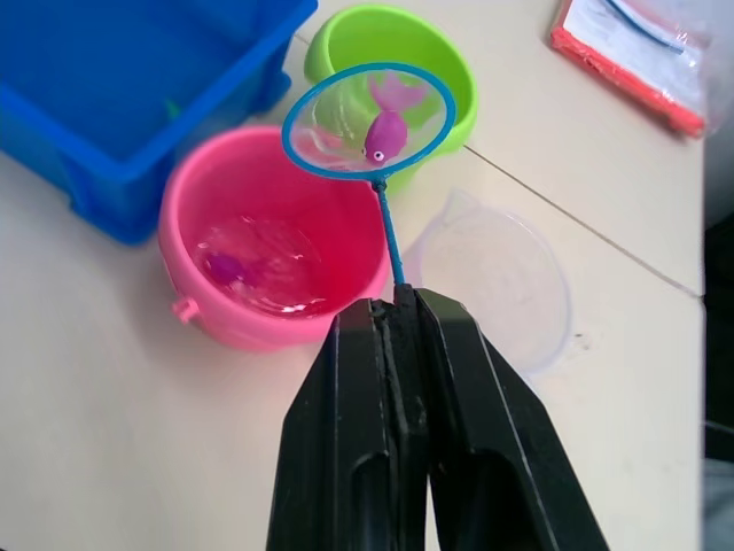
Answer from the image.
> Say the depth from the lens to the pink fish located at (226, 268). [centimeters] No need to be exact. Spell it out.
twenty-six centimetres
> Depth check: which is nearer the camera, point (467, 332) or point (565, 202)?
point (467, 332)
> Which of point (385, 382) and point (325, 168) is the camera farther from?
point (325, 168)
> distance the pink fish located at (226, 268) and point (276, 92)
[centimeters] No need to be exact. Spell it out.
fourteen centimetres
